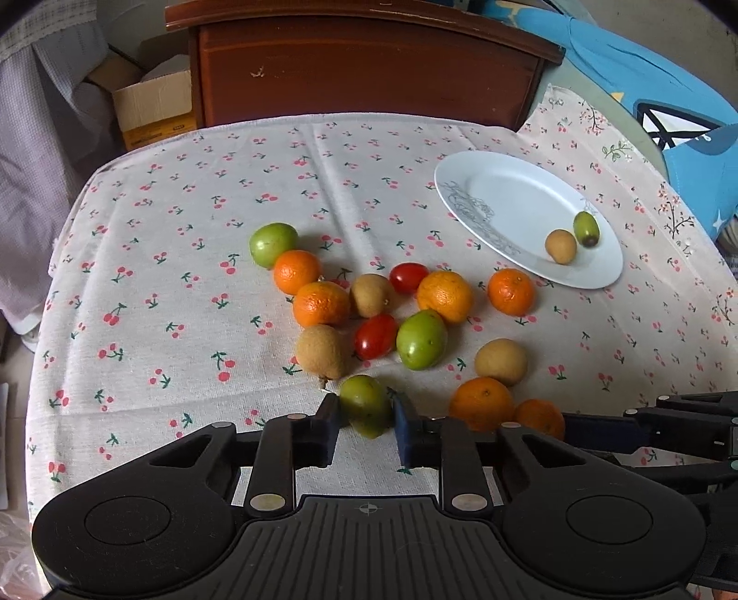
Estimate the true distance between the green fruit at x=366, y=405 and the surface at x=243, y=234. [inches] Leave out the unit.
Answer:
6.4
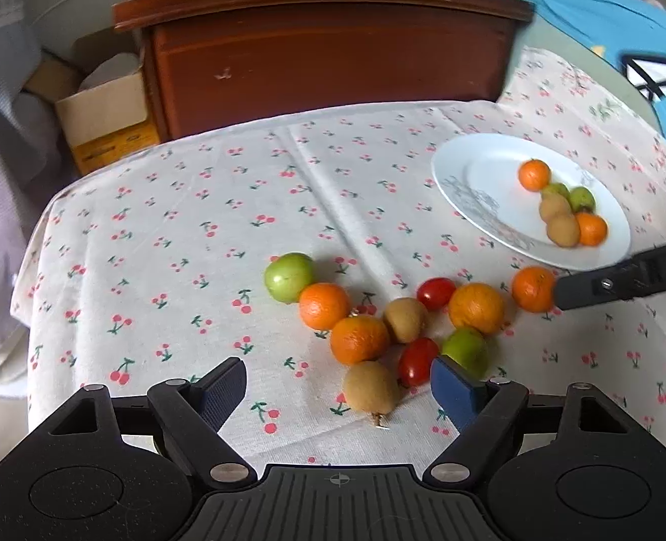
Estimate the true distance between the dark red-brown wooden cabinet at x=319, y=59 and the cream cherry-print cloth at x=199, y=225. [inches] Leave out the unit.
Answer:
8.6
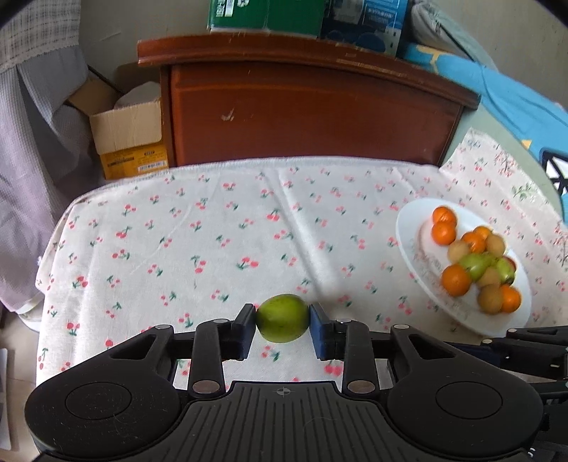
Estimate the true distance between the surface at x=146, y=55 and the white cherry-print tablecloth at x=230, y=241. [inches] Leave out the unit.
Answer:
8.0
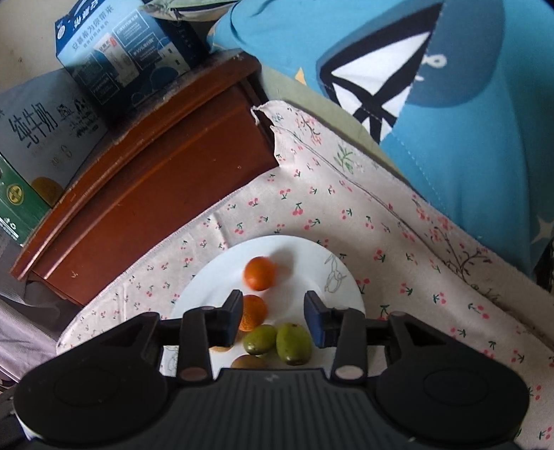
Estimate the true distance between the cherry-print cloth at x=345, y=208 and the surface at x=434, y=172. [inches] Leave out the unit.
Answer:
6.0
